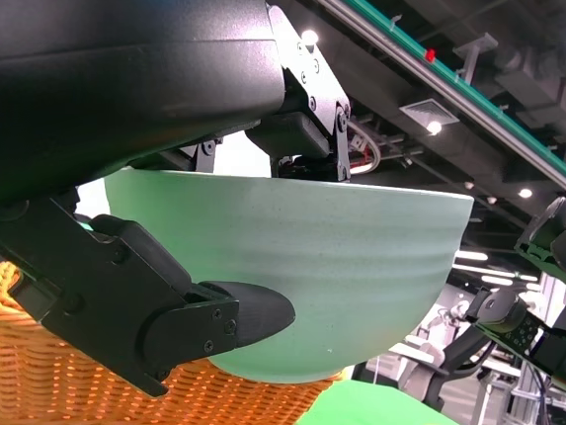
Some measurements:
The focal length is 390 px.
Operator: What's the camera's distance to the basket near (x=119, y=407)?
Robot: About 26.3 cm.
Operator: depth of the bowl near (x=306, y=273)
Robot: About 12.0 cm.
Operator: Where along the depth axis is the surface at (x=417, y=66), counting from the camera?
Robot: About 348.3 cm.
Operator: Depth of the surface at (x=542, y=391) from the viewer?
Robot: About 216.7 cm.
